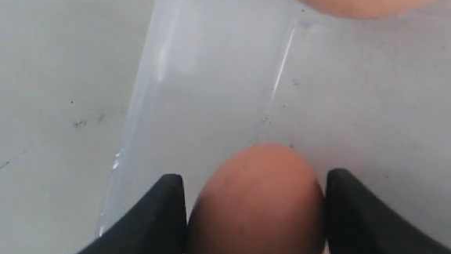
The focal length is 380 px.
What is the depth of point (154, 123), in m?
0.203
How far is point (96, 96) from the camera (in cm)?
24.0
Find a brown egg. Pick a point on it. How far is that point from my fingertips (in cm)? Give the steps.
Where the fingertips would meet: at (254, 202), depth ~ 12.0 cm
Brown egg: at (256, 240), depth ~ 9.7 cm
Ahead = object depth - fingertip depth = 9.7 - 12.0 = -2.3 cm
Right of the fingertips ~ 0.0 cm
Down from the fingertips ~ 0.3 cm
Distance = sqrt(ahead**2 + right**2 + down**2) = sqrt((-2.3)**2 + 0.0**2 + 0.3**2) = 2.3 cm
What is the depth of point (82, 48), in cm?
25.6
